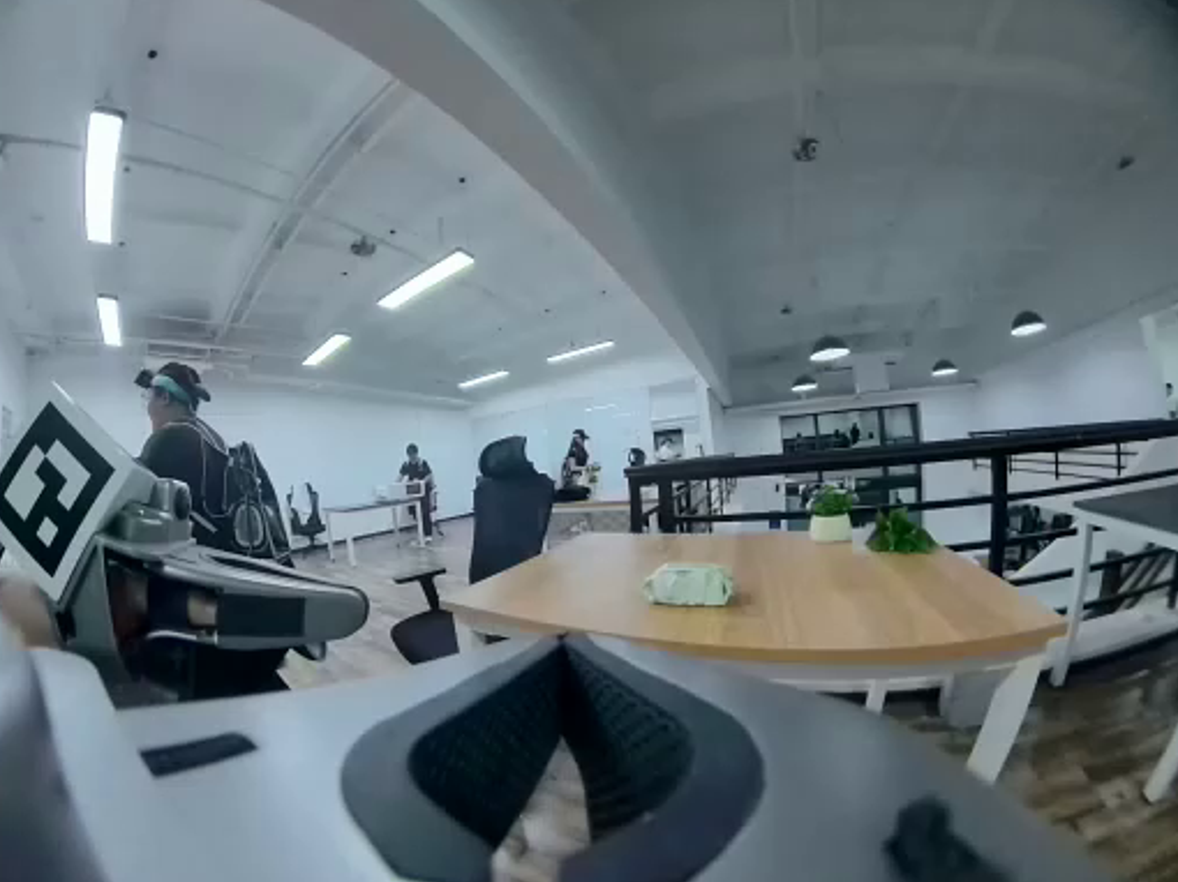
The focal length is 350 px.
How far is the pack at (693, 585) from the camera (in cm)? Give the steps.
Physical span ≈ 16.9 cm
Endpoints: (645, 585), (733, 585)
Span in pixels = 733 - 645 = 88 px
Distance = focal length × physical span / span in pixels = 350 × 16.9 / 88 = 67.2 cm
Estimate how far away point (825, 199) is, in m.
2.443
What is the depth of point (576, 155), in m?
1.056
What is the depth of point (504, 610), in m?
0.704
